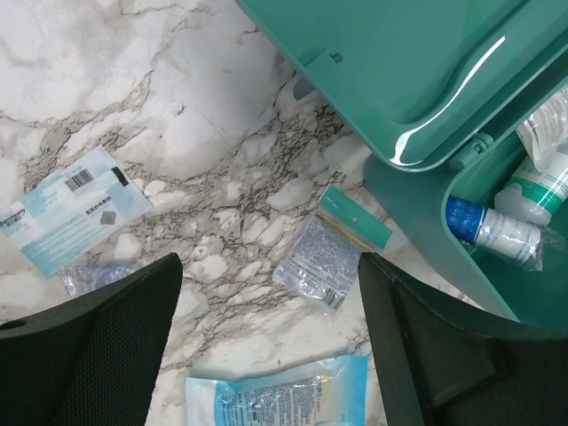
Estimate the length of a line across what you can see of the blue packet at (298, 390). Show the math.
Real span ≈ 17.5 cm
Edge pixels: (185, 390), (367, 390)
Span in pixels = 367 - 185 = 182 px
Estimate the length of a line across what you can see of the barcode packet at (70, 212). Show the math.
Real span ≈ 10.1 cm
Edge pixels: (18, 248), (126, 175)
Span in pixels = √((126 - 18)² + (248 - 175)²) = 130 px
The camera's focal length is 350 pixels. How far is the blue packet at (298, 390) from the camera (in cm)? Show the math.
Depth = focal length · real span / span in pixels = 350 · 17.5 / 182 = 33.7 cm
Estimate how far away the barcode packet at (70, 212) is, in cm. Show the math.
Depth = focal length · real span / span in pixels = 350 · 10.1 / 130 = 27.2 cm
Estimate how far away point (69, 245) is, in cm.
27.1
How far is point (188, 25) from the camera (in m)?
0.248
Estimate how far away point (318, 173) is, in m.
0.293
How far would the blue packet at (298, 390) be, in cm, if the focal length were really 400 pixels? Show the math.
Depth = focal length · real span / span in pixels = 400 · 17.5 / 182 = 38.5 cm
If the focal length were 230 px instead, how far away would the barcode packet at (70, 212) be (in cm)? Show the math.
Depth = focal length · real span / span in pixels = 230 · 10.1 / 130 = 17.9 cm
